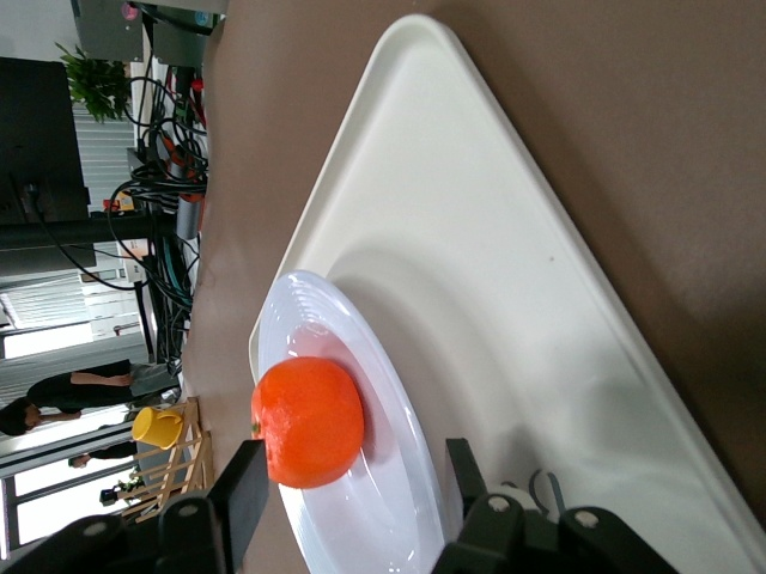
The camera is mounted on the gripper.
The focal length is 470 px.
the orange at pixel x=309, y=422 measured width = 5.9 centimeters.
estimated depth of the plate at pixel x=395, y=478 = 24.0 centimeters.
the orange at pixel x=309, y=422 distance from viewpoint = 23.1 centimeters.
